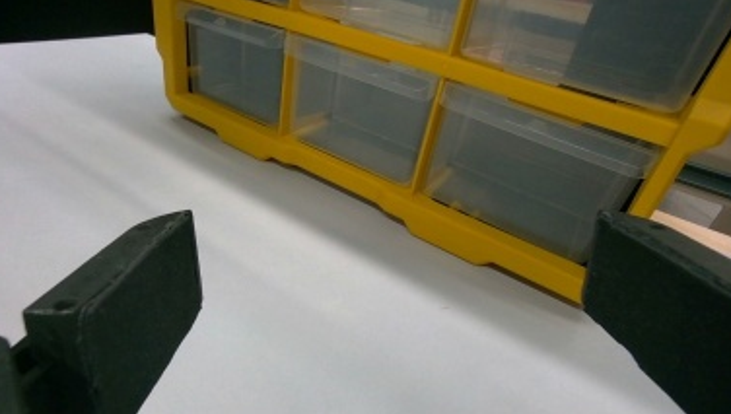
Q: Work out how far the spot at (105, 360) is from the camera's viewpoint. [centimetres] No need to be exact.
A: 6cm
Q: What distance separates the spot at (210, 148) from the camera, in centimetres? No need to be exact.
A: 34cm
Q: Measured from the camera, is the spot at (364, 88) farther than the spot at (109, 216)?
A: Yes
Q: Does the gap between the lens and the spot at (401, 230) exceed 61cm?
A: No
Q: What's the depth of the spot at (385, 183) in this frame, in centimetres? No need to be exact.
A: 29cm
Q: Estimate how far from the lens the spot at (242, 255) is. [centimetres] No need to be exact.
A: 24cm
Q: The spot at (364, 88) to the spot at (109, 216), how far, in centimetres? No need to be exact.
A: 18cm
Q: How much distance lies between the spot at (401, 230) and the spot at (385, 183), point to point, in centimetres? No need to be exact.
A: 3cm
